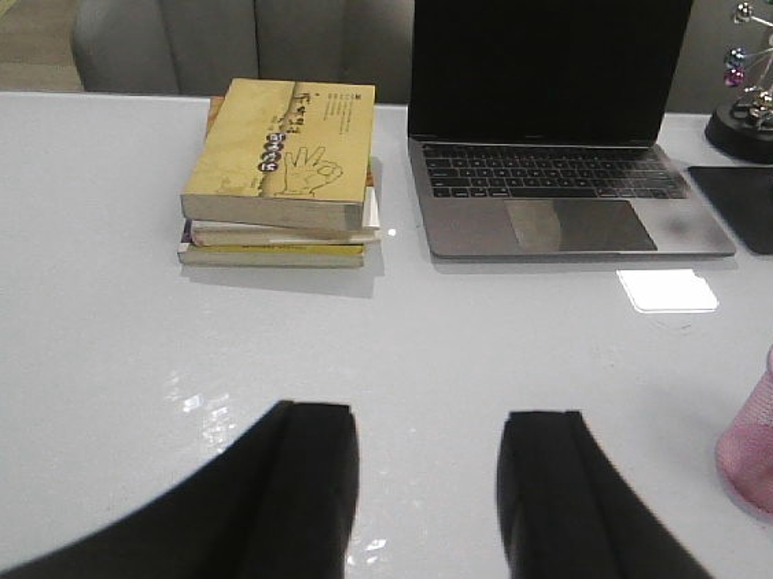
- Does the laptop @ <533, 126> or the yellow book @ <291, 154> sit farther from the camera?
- the laptop
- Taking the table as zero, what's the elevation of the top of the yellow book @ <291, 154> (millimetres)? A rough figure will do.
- 69 millimeters
